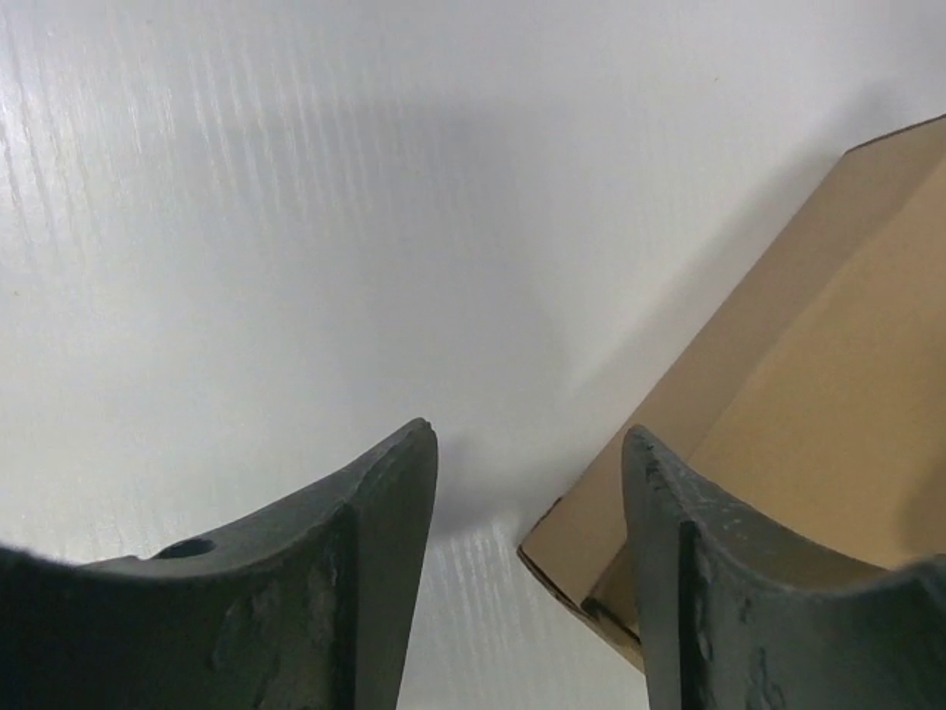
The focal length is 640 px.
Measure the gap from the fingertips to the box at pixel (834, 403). About 83 mm
